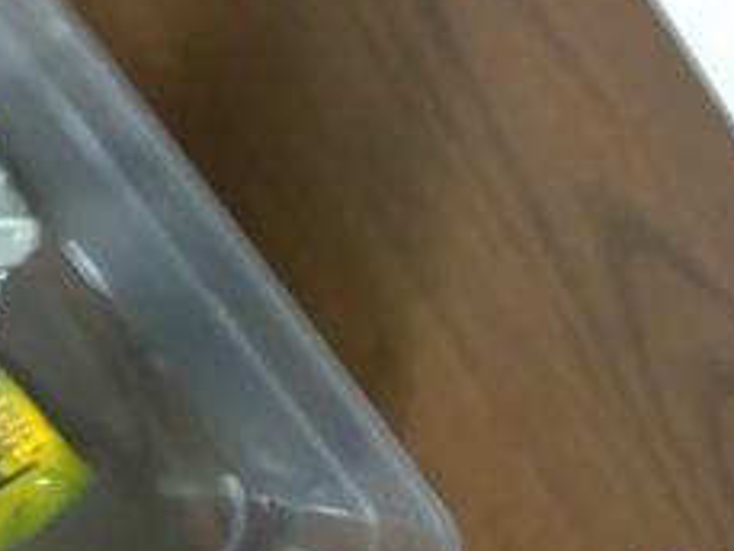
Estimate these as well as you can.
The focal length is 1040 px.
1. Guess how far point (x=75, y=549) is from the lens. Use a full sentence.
Seen from the camera, point (x=75, y=549) lies at a depth of 0.36 meters.
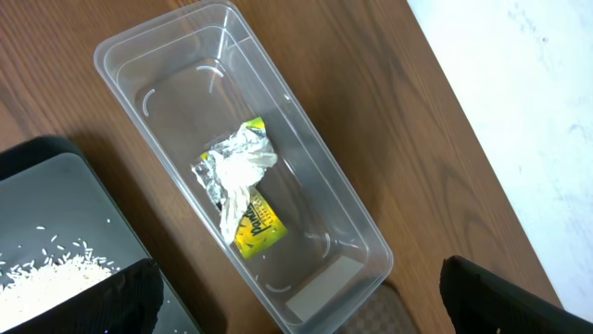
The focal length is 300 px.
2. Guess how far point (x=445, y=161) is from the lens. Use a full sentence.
Seen from the camera, point (x=445, y=161) lies at a depth of 0.48 meters.
